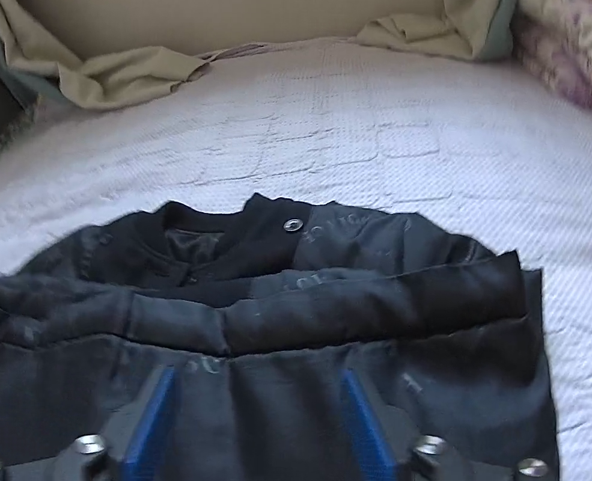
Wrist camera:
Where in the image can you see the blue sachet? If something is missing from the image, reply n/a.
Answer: n/a
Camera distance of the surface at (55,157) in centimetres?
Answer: 63.9
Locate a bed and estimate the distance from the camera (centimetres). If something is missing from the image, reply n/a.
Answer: (411,151), 40.2 cm
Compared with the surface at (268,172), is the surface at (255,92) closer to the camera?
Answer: nope
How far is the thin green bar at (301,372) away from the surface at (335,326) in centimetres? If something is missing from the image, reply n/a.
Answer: n/a
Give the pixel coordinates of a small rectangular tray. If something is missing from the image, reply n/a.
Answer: n/a
